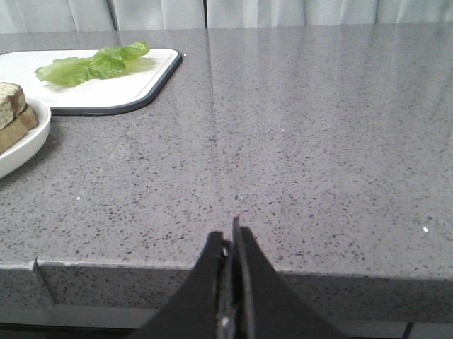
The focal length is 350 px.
If this image were rotated 180 degrees, which side of the lettuce would the gripper be on, right or left?
Answer:
Left.
For the lettuce to be kept by the crop, which half of the frame should be trimmed off, left or right?
Answer:
Right.
